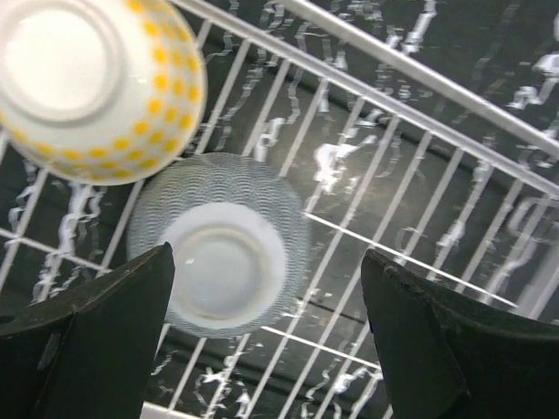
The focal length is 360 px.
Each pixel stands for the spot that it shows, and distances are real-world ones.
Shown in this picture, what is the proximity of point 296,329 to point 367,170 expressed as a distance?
0.144 metres

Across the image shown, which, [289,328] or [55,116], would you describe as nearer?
[55,116]

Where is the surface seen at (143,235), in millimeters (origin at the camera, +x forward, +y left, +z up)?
(189, 72, -14)

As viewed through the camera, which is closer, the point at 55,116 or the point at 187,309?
the point at 55,116

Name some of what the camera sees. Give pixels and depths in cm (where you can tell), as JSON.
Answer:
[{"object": "rack wires", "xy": [395, 62]}, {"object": "upturned cream-yellow dotted bowl", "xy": [85, 78], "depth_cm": 15.5}]

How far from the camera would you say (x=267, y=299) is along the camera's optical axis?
19.2 centimetres

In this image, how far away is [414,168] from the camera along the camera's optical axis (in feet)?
0.954

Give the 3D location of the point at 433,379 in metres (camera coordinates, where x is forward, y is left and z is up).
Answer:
(0.083, -0.035, -0.039)

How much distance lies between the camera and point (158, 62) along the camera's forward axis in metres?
0.171

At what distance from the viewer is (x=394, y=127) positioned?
0.925ft

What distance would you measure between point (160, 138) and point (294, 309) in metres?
0.177

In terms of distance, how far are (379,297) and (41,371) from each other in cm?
9.8

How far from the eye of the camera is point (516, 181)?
0.307 metres

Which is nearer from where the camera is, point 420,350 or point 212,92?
point 420,350

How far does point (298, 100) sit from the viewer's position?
268mm

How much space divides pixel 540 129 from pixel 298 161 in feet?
0.681

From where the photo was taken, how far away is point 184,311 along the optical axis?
7.30 inches

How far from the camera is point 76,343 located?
2.97 inches
